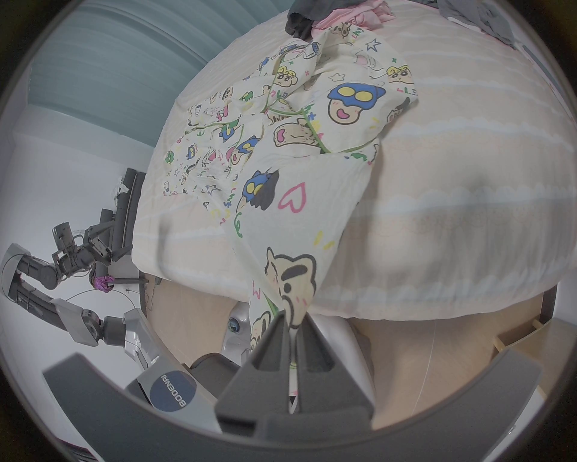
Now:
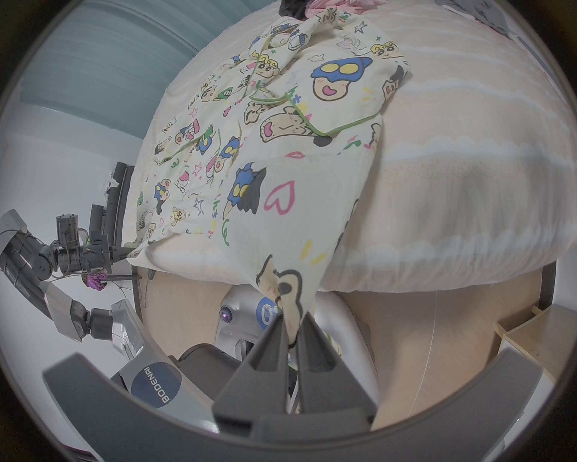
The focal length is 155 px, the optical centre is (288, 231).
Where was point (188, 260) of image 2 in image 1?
[201, 279]
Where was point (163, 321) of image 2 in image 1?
[169, 325]
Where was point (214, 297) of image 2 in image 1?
[221, 306]
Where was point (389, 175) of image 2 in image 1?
[380, 226]
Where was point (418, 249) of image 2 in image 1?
[400, 292]
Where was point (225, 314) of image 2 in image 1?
[233, 325]
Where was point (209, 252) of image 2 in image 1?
[222, 276]
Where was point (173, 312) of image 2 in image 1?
[180, 318]
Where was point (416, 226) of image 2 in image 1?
[399, 272]
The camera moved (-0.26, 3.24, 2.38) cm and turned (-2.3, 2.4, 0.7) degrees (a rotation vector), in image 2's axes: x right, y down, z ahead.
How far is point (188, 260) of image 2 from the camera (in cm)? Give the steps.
Match in image 1: (201, 279)
Lens distortion: too large to triangulate
Depth: about 22.6 cm
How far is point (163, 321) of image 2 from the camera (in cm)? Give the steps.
Match in image 1: (169, 325)
Lens distortion: too large to triangulate
Depth: about 117.2 cm
